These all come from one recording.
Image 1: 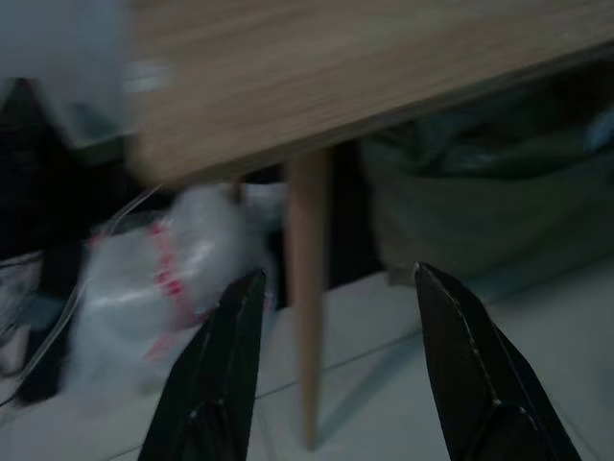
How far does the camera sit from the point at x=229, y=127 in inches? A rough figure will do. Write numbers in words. Nine inches.
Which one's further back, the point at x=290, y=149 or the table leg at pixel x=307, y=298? The table leg at pixel x=307, y=298.
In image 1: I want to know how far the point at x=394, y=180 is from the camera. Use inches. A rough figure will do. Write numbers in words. Thirty inches.
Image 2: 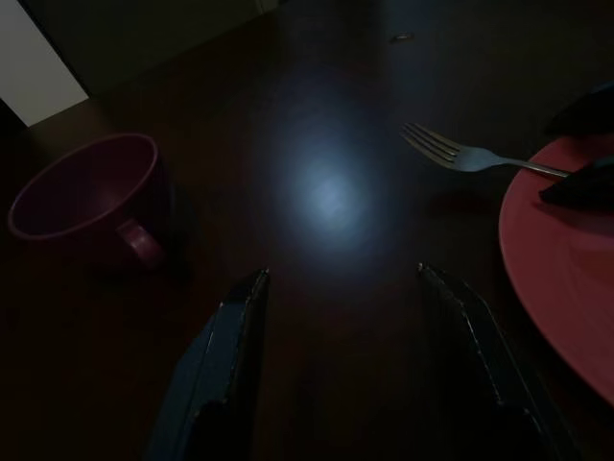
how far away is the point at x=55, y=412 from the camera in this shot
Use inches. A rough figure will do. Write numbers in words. Eight inches.
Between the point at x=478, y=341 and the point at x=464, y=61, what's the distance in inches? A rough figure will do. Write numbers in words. Thirteen inches.
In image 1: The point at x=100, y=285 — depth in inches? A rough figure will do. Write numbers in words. Thirty inches.
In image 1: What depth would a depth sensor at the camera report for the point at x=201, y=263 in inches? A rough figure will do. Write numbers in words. Thirty-one inches.
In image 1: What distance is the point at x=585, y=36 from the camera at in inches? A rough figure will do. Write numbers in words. Ten inches.
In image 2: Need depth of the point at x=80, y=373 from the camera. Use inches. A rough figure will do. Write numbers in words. Nine inches.
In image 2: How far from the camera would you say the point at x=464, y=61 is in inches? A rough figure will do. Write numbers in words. Fourteen inches.
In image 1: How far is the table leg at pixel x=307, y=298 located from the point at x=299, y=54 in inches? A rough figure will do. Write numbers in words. Eleven inches.
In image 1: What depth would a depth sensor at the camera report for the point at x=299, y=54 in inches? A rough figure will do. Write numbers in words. Eleven inches.
